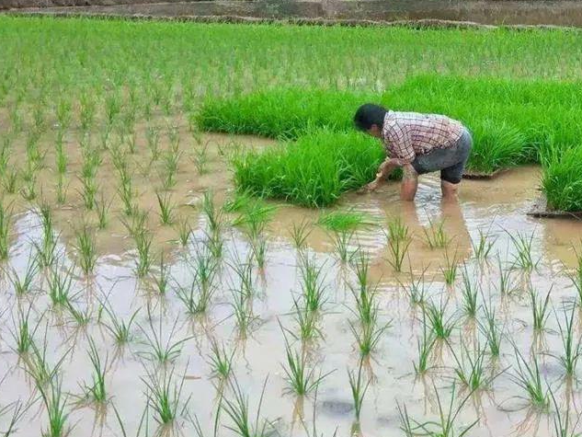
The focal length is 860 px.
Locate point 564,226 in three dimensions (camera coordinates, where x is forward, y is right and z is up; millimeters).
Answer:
(3712, 1190, -36)

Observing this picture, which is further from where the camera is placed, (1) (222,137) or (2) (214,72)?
(2) (214,72)

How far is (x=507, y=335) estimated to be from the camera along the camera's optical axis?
261 cm

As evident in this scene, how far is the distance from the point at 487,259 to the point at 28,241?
1920mm

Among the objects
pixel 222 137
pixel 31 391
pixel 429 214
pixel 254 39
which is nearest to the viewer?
pixel 31 391

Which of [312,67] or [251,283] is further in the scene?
[312,67]

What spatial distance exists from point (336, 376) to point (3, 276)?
153cm

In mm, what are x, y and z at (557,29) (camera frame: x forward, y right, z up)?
(13213, 4115, 2907)

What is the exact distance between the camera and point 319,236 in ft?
12.1

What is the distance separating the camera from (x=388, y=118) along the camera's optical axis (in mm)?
3998

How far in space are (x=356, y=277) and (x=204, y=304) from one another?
61cm

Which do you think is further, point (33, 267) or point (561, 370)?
point (33, 267)

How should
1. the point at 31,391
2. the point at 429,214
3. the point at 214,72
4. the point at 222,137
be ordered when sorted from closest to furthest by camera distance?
1. the point at 31,391
2. the point at 429,214
3. the point at 222,137
4. the point at 214,72

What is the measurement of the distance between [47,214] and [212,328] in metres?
1.36

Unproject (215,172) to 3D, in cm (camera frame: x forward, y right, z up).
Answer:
(490, -43, 26)

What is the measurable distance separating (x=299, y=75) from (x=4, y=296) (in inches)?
229

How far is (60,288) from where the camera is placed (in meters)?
2.93

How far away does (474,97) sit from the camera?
6478 mm

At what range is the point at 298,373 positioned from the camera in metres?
2.25

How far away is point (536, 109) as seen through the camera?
5.50 meters

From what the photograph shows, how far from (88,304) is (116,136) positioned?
2995mm

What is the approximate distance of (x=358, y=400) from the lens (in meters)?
2.11

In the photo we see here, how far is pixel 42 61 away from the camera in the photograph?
983 cm
